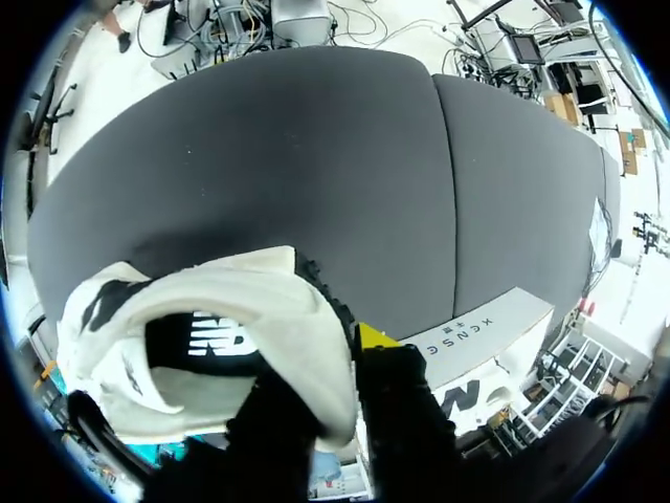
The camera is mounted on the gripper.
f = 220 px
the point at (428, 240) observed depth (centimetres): 27
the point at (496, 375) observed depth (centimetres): 30
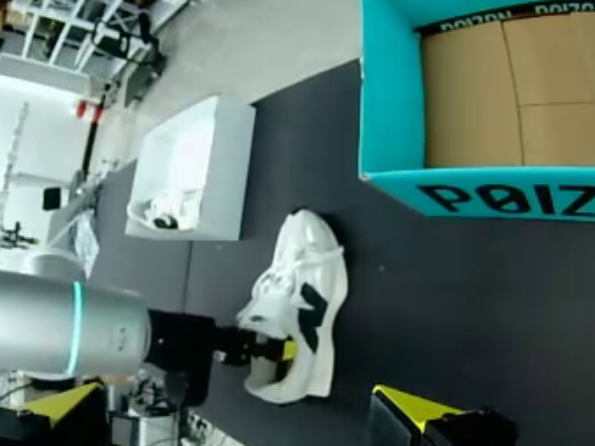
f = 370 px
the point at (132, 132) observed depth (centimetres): 371
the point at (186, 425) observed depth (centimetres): 197
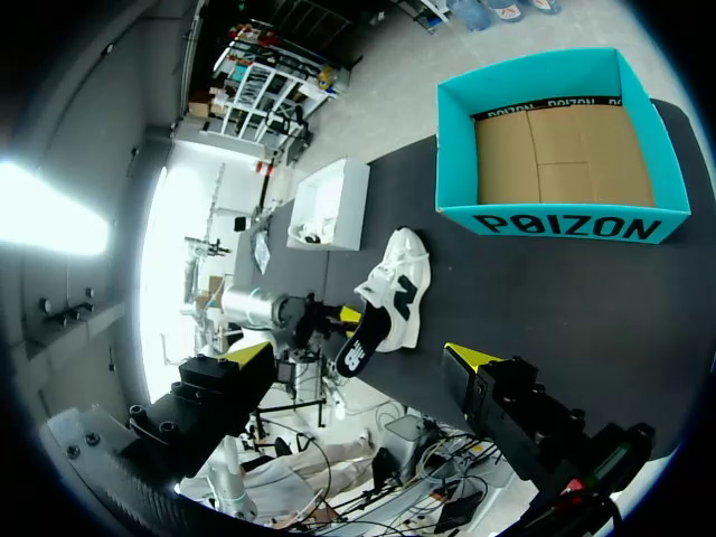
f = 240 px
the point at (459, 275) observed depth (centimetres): 46
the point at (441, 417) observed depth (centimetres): 43
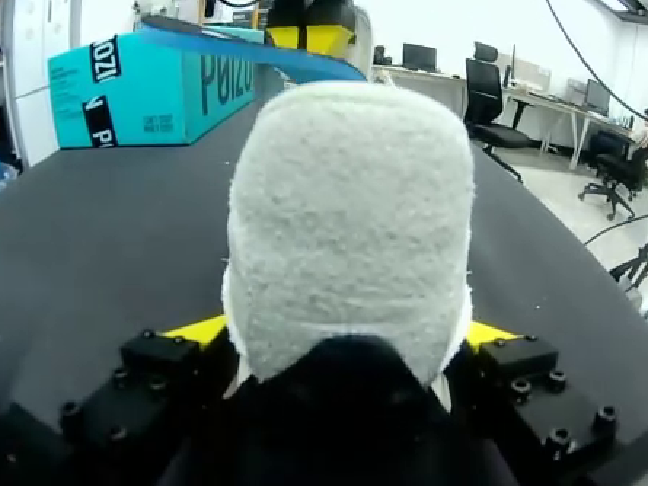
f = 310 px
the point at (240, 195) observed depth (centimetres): 7
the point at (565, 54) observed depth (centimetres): 240
